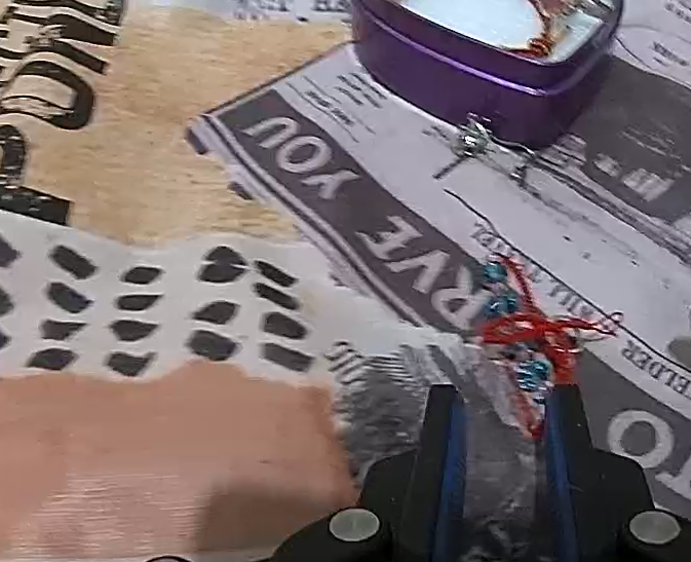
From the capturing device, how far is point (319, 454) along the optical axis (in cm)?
11.4

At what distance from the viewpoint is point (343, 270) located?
16.2 cm

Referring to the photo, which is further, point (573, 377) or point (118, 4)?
point (118, 4)

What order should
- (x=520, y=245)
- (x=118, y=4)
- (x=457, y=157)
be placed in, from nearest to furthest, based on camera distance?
(x=520, y=245) < (x=457, y=157) < (x=118, y=4)

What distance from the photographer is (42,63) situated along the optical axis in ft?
0.571

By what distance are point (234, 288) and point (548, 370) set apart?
0.250ft

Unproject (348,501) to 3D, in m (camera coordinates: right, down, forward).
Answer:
(-0.001, 0.039, 0.107)

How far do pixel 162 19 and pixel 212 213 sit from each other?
93 millimetres

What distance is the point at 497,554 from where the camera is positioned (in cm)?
10.5

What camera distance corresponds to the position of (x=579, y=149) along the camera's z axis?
18.5 centimetres

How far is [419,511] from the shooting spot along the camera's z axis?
0.278 ft

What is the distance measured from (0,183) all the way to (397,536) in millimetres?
130

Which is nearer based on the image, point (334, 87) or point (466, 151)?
point (466, 151)

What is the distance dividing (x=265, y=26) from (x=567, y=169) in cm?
12.6

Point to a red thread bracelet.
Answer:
(534, 341)

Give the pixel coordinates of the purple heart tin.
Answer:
[486,38]

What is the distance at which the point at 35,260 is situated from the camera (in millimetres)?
142

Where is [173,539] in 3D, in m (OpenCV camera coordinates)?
(-0.032, 0.044, 0.101)

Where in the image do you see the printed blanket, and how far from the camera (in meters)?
[96, 161], 0.167 meters

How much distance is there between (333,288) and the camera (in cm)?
15.7
